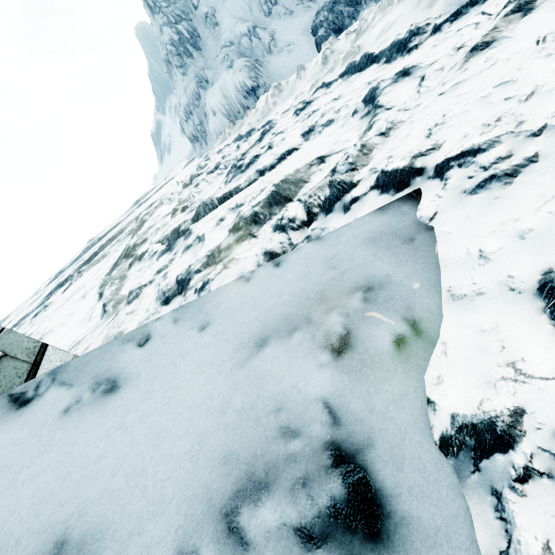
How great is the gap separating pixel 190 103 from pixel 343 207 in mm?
20902

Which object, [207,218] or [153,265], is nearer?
[207,218]

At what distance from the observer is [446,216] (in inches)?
68.4

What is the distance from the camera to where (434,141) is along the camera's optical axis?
2274 mm

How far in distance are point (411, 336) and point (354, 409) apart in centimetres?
40

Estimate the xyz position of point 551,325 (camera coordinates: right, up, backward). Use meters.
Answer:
(0.97, -0.17, -1.07)

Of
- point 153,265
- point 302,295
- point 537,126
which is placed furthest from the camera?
point 153,265

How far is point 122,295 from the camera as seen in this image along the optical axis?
5904mm

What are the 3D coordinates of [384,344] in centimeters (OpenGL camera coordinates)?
(45, -28, -125)

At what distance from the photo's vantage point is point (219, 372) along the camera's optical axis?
4.49ft

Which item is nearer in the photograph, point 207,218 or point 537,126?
point 537,126

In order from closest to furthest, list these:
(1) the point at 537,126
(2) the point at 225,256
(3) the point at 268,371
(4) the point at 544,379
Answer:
(4) the point at 544,379 < (3) the point at 268,371 < (1) the point at 537,126 < (2) the point at 225,256

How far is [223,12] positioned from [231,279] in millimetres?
20721

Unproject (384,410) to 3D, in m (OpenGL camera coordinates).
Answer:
(0.39, -0.48, -1.09)

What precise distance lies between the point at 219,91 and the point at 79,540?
61.4 ft

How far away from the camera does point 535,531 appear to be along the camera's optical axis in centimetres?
79

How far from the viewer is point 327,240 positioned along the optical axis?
6.30 feet

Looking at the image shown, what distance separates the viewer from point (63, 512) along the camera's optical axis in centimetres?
110

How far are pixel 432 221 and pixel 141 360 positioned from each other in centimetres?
180

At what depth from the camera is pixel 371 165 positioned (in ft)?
8.78

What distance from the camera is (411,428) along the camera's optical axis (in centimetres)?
105

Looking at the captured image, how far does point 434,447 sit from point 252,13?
21434mm

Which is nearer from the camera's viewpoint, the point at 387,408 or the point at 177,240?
the point at 387,408
